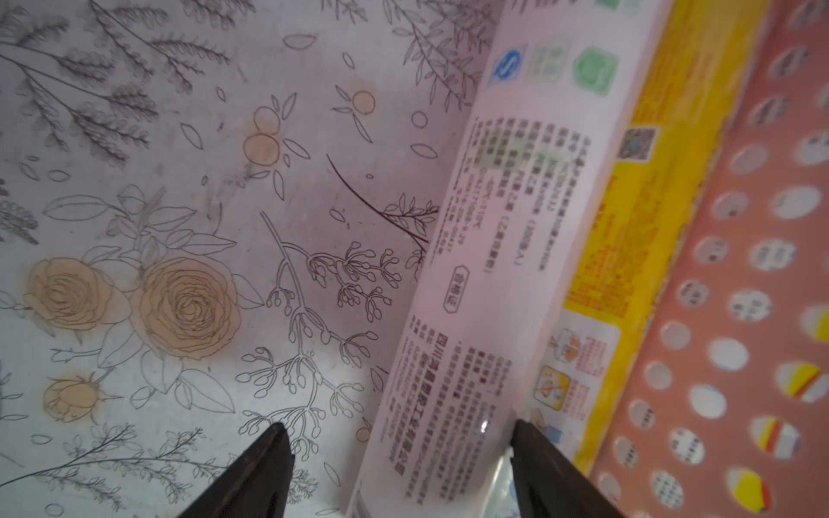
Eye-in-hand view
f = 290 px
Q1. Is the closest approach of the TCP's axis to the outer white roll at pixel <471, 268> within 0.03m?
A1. no

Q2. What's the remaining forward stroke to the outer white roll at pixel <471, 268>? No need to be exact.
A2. 0.01m

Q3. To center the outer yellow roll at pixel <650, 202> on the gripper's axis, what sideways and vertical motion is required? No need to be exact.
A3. right: 0.08m, up: 0.06m

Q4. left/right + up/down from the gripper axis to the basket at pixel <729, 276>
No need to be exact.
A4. right: 0.09m, up: 0.05m

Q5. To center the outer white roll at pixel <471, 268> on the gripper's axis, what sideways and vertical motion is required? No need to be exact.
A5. right: 0.02m, up: 0.05m

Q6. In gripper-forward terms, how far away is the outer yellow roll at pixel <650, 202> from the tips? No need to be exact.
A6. 0.03m

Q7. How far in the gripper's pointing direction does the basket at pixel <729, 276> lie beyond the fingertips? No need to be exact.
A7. 0.01m

